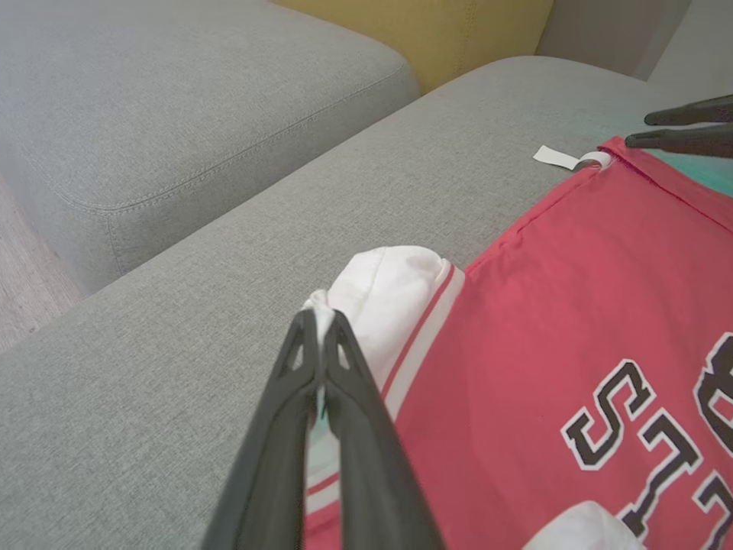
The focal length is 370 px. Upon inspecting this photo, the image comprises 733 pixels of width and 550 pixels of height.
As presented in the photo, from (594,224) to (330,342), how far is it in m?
0.263

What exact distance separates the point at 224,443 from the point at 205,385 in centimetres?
3.5

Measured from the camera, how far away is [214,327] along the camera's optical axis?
21.8 centimetres

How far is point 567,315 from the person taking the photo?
0.744 ft

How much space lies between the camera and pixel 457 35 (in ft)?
1.994

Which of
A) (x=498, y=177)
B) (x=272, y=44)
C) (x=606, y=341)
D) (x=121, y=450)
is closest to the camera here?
(x=121, y=450)

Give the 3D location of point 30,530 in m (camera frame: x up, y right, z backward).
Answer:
(-0.117, -0.152, -0.141)

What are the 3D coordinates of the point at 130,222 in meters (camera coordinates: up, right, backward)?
(0.054, -0.240, -0.356)

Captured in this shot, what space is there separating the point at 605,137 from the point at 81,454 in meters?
0.480

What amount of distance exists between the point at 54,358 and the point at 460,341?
0.246m

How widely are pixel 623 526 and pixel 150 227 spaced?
417mm

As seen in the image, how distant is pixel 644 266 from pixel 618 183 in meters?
0.089

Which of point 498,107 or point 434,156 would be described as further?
point 498,107

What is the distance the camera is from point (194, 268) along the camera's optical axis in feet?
0.844

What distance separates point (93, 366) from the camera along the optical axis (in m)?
0.200

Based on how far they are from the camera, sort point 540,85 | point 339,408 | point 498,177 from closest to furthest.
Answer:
1. point 339,408
2. point 498,177
3. point 540,85

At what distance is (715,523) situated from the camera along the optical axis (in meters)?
0.167

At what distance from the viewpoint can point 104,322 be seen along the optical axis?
0.735 ft

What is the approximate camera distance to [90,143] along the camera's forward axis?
1.251 feet

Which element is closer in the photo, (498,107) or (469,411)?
(469,411)

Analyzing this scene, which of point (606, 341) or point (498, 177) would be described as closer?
point (606, 341)

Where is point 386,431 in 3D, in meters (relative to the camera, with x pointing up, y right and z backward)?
(-0.028, 0.004, -0.067)

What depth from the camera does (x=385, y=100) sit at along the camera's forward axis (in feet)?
1.826
